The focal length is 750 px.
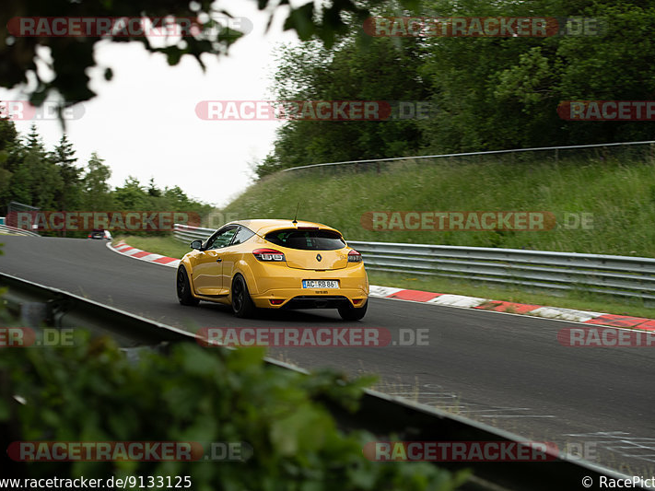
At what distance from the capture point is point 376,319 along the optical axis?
11471 millimetres

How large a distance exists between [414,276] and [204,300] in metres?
7.78

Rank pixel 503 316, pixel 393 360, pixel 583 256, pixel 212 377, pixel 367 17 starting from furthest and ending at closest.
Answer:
pixel 583 256
pixel 503 316
pixel 393 360
pixel 367 17
pixel 212 377

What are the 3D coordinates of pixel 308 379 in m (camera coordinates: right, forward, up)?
(-0.06, 2.33, -0.42)

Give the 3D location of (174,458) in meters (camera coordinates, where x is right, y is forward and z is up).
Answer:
(-0.43, 2.11, -0.60)

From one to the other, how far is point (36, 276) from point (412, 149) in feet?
74.0

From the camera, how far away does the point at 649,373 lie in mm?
8064

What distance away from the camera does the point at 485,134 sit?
27154 mm

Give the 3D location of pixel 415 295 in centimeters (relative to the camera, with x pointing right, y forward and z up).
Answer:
(188, 1589, -106)

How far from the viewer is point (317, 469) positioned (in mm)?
2199

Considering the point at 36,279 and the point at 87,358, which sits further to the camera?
the point at 36,279

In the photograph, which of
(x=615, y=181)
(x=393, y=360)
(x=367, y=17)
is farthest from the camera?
(x=615, y=181)

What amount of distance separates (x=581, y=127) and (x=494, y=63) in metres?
3.79

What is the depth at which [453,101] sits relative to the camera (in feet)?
94.5

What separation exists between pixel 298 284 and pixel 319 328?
2.26 ft

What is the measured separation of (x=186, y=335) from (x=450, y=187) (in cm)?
2092

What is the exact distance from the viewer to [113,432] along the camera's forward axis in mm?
2125

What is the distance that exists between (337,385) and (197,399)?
20.5 inches

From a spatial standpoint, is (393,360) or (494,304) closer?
(393,360)

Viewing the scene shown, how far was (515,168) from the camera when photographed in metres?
21.8

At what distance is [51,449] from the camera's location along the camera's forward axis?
224 cm

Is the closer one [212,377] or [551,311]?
[212,377]

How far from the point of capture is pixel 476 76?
26347 mm
